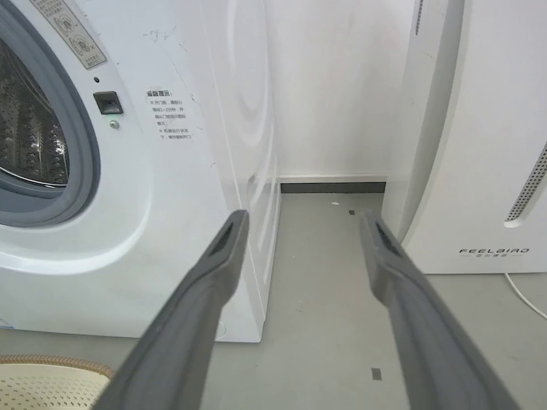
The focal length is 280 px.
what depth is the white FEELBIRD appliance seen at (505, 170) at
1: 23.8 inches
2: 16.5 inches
2: 16.5 inches
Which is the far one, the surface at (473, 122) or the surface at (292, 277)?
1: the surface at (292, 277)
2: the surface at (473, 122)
1: the surface at (292, 277)
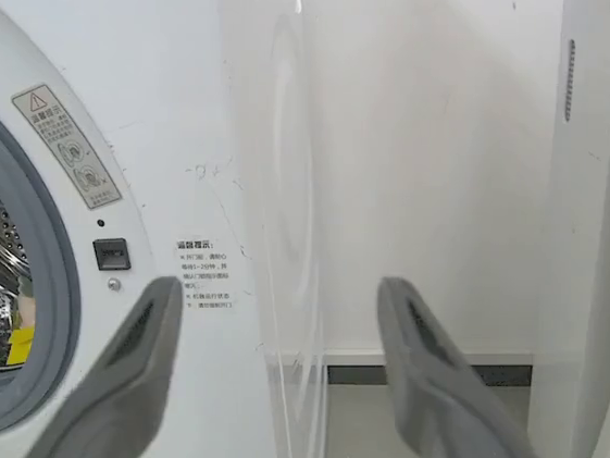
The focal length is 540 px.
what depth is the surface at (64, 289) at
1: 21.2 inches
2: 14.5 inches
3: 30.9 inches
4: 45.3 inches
2: 14.5 inches
